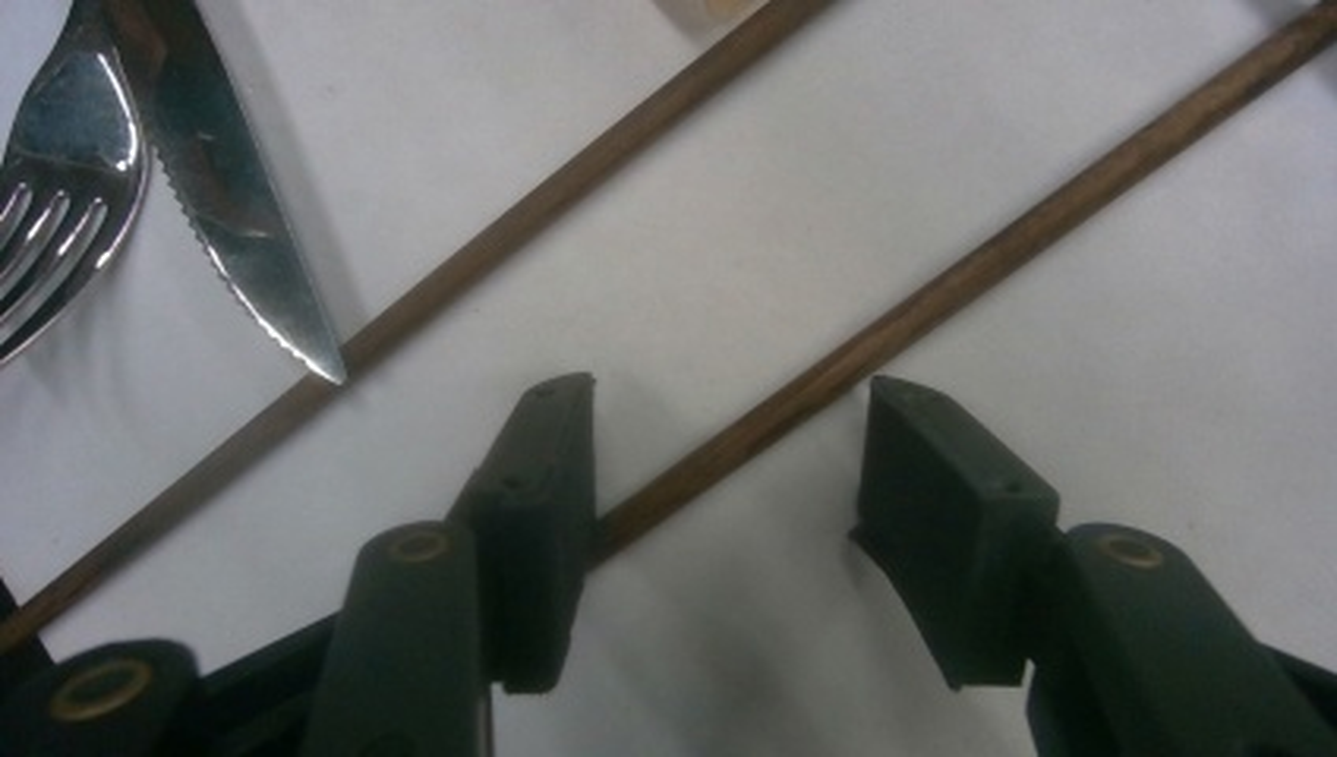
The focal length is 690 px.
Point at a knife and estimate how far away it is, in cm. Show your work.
Position in the image: (184, 89)
Edges: (182, 209), (266, 173)
Apparent span = √((266 - 182)² + (209 - 173)²) = 91 px
True span ≈ 1.5 cm
Distance from the camera = focal length × true span / apparent span = 690 × 1.5 / 91 = 11.4 cm
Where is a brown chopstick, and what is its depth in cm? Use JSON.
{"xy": [307, 402], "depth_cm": 11.1}
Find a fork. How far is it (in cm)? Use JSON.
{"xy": [77, 165], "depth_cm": 11.4}
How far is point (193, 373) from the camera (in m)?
0.112
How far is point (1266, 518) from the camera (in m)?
0.108
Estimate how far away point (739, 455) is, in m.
0.110
